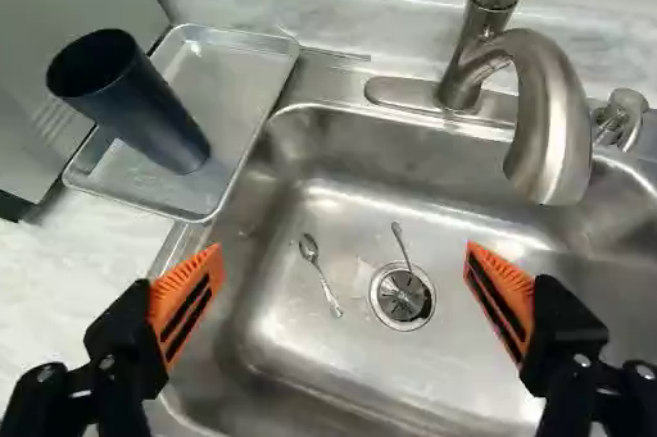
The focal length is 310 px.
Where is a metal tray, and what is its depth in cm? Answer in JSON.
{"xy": [255, 72], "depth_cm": 49.2}
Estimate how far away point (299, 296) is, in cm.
54.4
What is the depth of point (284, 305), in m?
0.538
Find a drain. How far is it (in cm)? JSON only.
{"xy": [403, 297], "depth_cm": 53.5}
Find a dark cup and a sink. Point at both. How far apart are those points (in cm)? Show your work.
Dark cup: at (139, 108), depth ≈ 30.1 cm
Sink: at (285, 336), depth ≈ 51.7 cm
Offset in the image plane ≈ 35.2 cm
Depth offset = 51.7 − 30.1 = 21.6 cm
Total distance = √(offset in the image plane² + depth offset²) = √(35.2² + 21.6²) = 41.3 cm
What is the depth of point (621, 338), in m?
0.371
